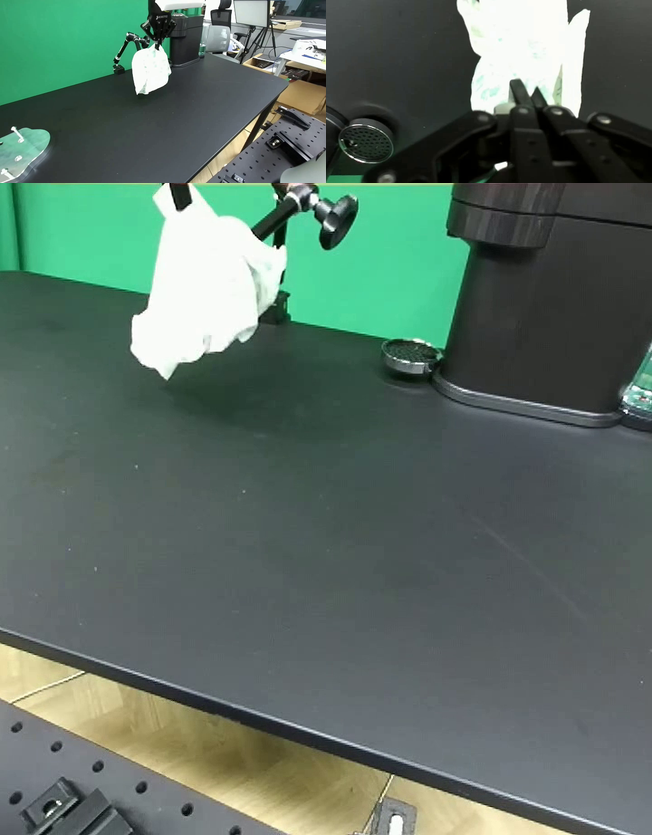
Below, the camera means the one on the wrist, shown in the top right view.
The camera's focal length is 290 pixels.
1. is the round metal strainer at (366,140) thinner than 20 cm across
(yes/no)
Yes
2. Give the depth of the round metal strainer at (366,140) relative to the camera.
Roughly 48.4 cm
